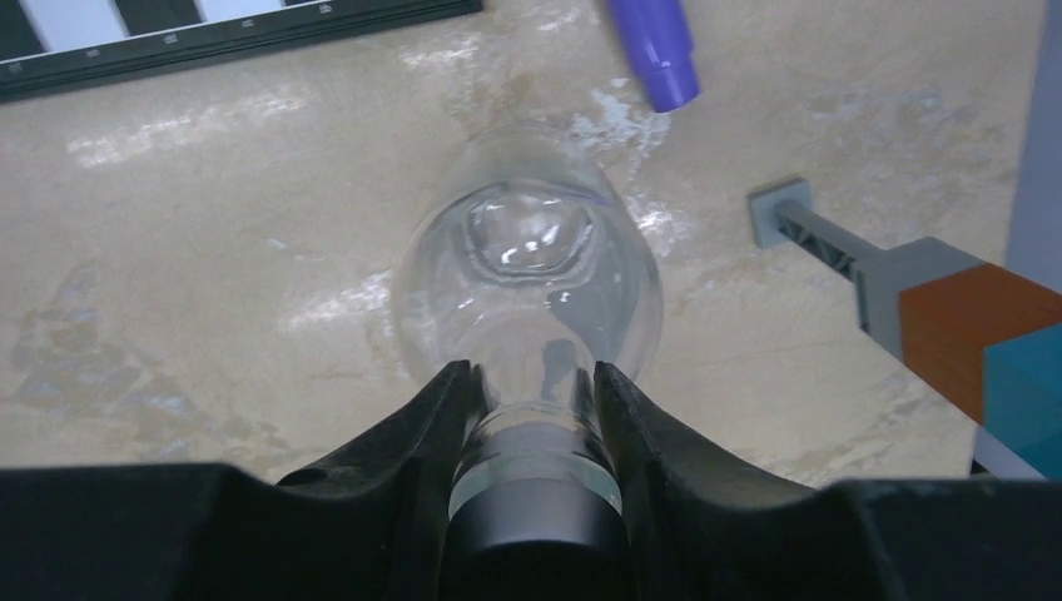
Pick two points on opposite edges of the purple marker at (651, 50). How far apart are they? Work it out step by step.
Actual size ≈ 2.9 cm
Opposite edges: (628, 59), (690, 36)
Apparent size = √((690 - 628)² + (59 - 36)²) = 66 px
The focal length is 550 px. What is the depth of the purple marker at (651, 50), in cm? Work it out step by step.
Depth = focal length · actual size / apparent size = 550 · 2.9 / 66 = 24.2 cm
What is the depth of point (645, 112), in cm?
28.5
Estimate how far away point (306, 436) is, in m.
0.36
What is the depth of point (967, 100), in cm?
29.2
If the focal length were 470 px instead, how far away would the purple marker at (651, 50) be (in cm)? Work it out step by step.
Depth = focal length · actual size / apparent size = 470 · 2.9 / 66 = 20.7 cm
